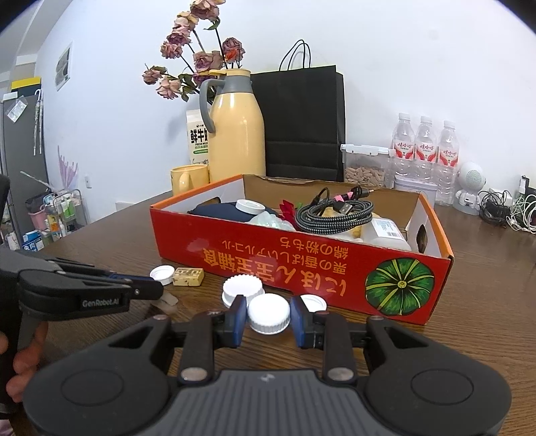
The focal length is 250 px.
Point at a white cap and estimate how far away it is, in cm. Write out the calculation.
Position in the image: (246, 285)
Edge pixels: (222, 292), (262, 288)
Span in the image = sqrt((262 - 222)^2 + (292 - 288)^2) = 40 px
True span ≈ 3.7 cm
Distance from the camera = focal length * true span / span in the image = 250 * 3.7 / 40 = 23.1 cm
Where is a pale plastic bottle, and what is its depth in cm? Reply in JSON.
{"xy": [449, 146], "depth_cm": 47.5}
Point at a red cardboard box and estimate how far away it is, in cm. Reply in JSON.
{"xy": [399, 285], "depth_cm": 18.2}
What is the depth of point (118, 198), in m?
1.228
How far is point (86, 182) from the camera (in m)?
1.356
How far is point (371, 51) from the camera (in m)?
0.490
